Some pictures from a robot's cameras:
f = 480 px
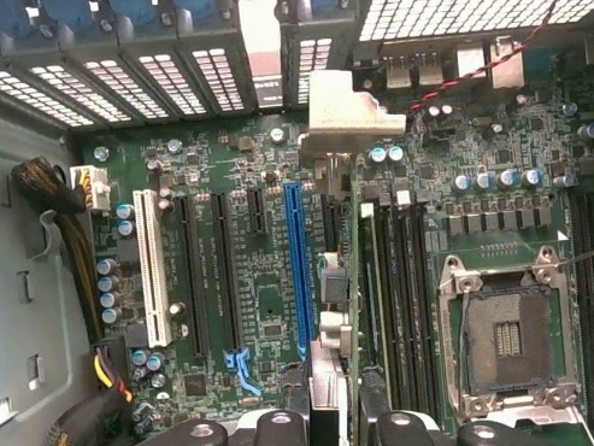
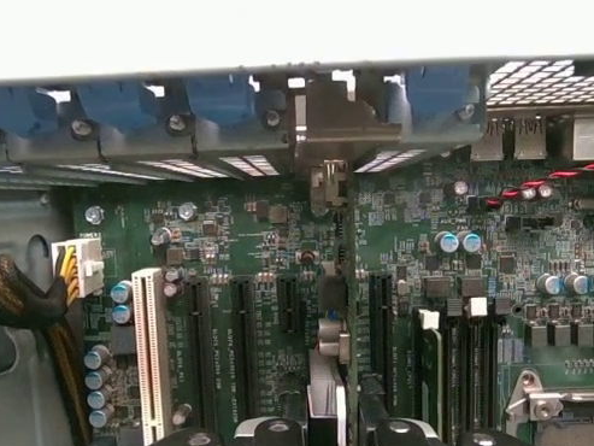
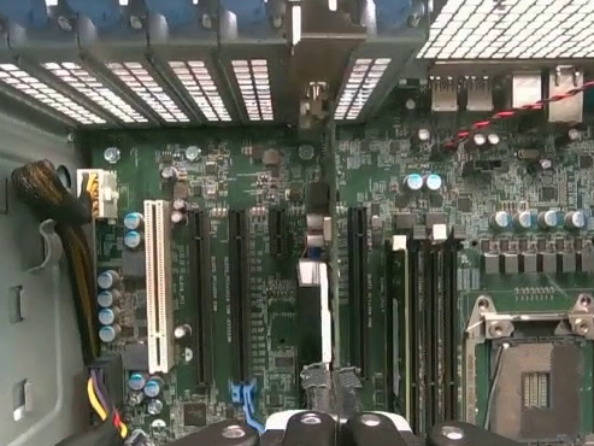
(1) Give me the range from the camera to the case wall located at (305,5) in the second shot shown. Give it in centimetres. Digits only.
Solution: 5.9
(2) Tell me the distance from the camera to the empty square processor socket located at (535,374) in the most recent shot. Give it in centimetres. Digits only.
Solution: 24.7
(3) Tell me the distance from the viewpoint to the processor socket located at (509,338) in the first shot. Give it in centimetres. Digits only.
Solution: 26.9
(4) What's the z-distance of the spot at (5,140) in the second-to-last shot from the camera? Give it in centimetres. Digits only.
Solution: 10.3
